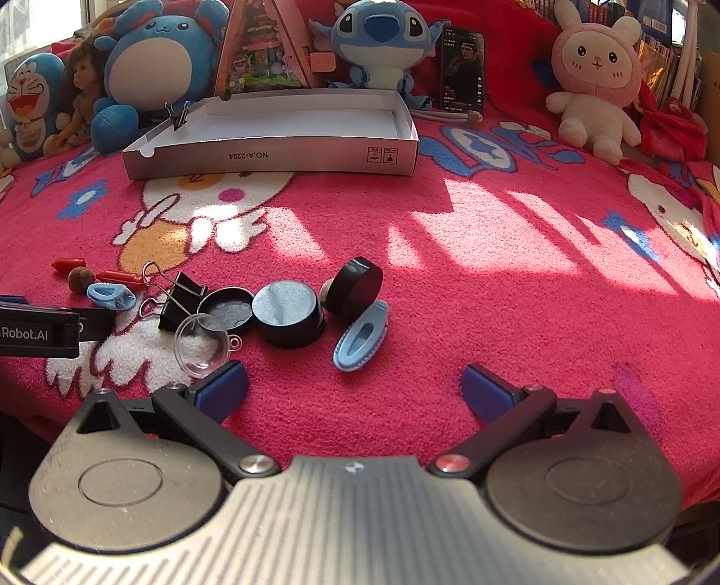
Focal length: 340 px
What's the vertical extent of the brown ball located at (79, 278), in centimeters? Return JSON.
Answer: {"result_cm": 1.9}
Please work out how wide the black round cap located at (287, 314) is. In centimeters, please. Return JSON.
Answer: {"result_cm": 3.3}
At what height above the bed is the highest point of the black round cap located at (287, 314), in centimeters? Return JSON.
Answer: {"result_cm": 1.6}
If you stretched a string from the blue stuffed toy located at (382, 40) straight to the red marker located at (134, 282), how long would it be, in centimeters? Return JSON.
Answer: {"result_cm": 42.8}
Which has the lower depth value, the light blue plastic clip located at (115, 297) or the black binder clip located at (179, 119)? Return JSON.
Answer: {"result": "light blue plastic clip"}
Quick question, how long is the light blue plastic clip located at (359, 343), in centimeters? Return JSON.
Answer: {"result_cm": 3.6}
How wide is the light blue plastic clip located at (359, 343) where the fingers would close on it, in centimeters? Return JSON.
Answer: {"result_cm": 1.7}
